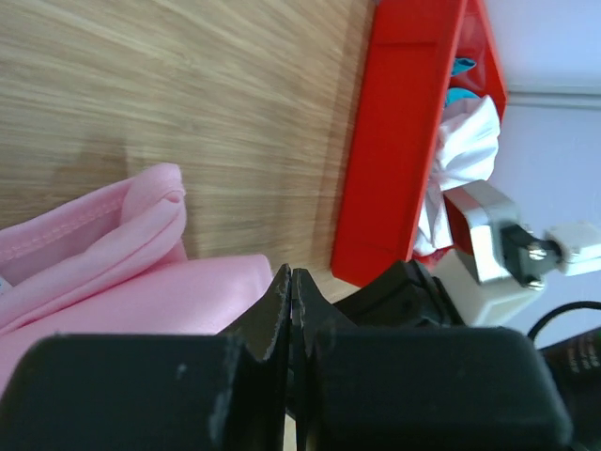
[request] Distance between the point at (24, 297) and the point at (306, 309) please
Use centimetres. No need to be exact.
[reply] Roughly 10 cm.
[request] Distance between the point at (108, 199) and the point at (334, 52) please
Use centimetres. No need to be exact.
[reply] Roughly 22 cm.
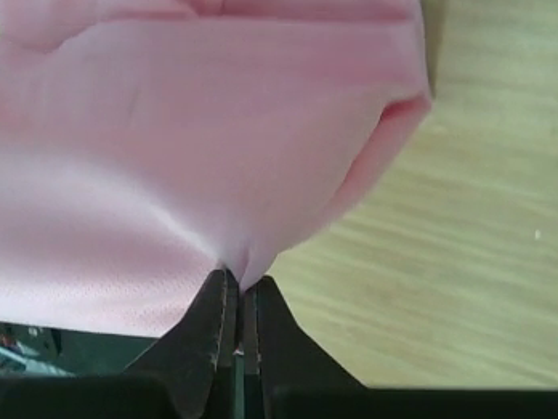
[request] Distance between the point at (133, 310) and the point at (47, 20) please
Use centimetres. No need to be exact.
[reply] Roughly 20 cm.
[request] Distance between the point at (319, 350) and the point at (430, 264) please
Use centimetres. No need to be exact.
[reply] Roughly 22 cm.
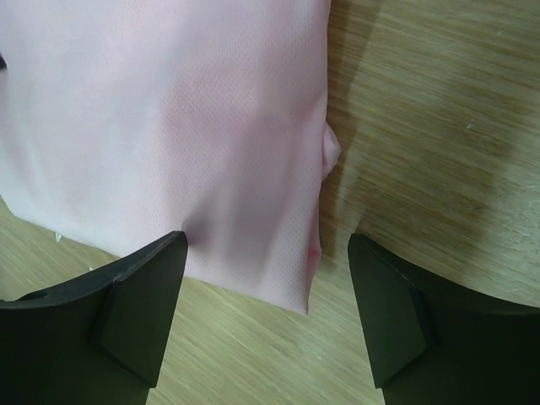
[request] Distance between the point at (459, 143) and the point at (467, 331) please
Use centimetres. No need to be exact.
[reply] Roughly 8 cm.
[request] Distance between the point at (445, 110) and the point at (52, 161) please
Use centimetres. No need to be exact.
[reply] Roughly 20 cm.
